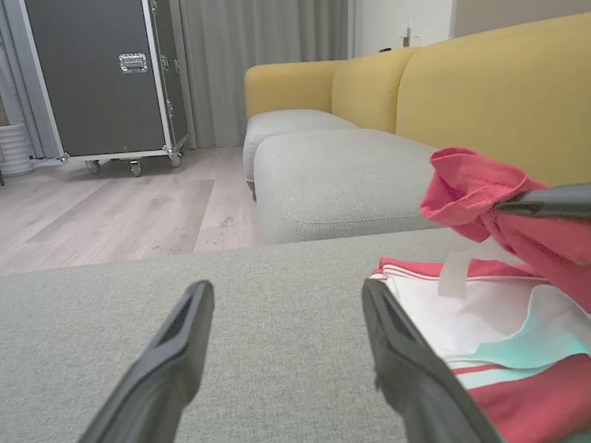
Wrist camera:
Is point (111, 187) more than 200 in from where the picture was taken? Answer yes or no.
no
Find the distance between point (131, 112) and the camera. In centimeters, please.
~242.8 cm
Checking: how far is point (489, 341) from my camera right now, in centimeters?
~22.5 cm
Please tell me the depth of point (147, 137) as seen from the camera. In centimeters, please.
~249.1 cm
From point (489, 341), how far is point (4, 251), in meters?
~1.754 m
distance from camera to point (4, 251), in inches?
~56.6 in
